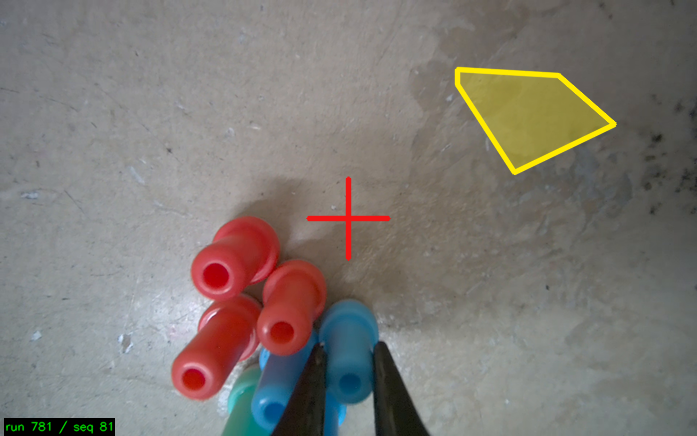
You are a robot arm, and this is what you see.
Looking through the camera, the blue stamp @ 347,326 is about 97mm away.
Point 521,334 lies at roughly 124mm from the camera.
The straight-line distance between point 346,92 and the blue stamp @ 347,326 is 90mm.
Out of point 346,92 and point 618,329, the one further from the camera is point 618,329.
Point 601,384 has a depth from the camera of 131mm.
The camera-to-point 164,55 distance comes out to 98mm.
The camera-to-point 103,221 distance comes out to 105mm.
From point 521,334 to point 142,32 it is 211mm.
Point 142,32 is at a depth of 96mm.
